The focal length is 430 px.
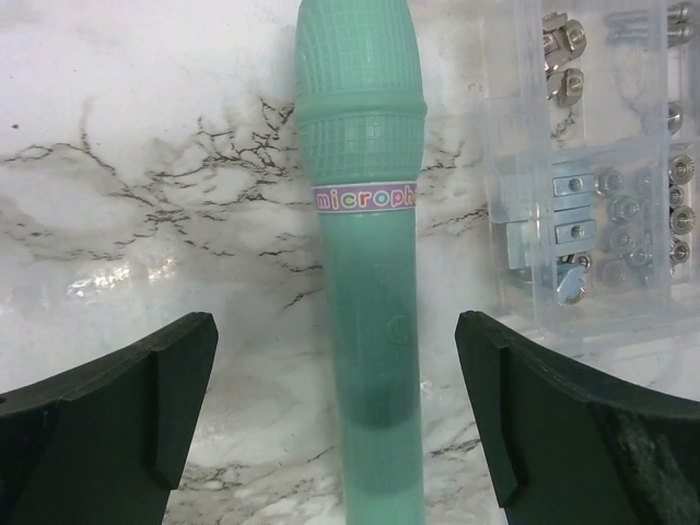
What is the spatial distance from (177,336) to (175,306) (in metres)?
0.054

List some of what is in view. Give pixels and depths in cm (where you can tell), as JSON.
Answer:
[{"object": "green microphone", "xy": [361, 273], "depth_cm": 14.6}, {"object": "clear parts box", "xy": [591, 164]}]

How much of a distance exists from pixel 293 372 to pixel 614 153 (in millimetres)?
169

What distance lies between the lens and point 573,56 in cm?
17.8

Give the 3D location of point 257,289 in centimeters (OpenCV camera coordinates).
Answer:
(-3.8, 1.0, 17.2)

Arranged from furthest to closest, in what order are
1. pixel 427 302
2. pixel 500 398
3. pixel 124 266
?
pixel 427 302 > pixel 124 266 > pixel 500 398

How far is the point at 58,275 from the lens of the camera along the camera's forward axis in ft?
0.519

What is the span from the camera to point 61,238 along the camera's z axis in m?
0.157

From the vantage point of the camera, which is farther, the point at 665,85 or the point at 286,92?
the point at 665,85

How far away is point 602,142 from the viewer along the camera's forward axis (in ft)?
0.613

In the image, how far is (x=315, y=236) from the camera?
173mm

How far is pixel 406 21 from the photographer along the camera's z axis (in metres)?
0.139

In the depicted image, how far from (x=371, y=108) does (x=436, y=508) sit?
0.175 m

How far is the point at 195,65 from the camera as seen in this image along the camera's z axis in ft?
0.523

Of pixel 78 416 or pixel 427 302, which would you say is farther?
pixel 427 302

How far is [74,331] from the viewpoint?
161mm

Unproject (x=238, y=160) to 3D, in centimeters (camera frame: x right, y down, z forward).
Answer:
(-4.4, -4.0, 16.5)

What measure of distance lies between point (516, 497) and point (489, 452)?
0.063 ft
